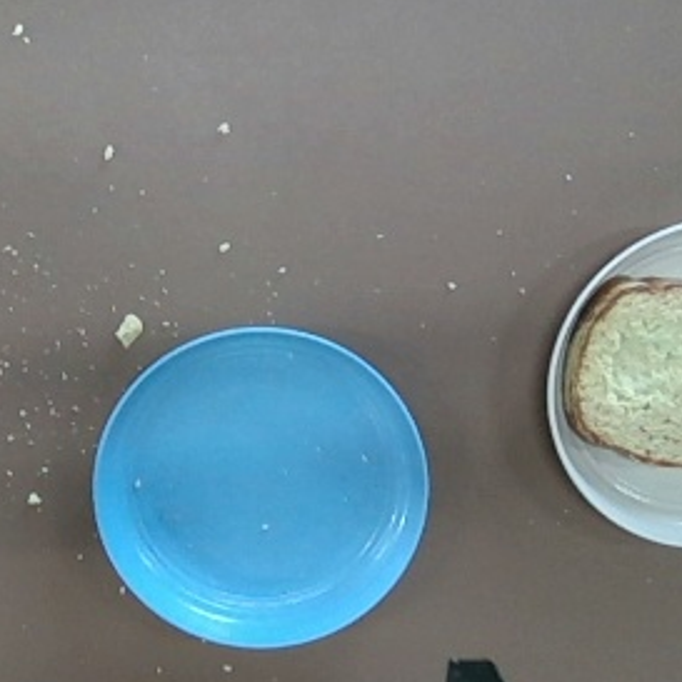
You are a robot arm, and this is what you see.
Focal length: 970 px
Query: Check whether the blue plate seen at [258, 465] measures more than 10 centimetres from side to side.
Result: Yes
